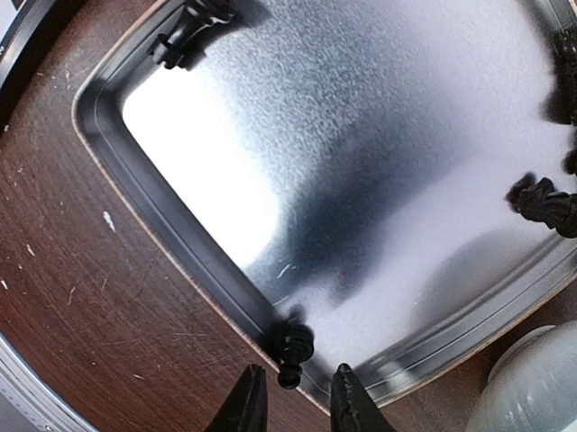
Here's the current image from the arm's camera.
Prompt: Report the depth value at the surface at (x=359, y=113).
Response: Somewhere near 9.0 cm.

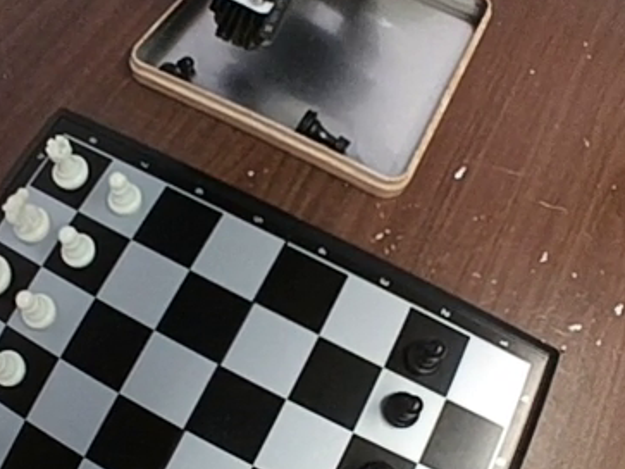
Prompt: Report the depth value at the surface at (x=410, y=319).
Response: Somewhere near 25.7 cm.

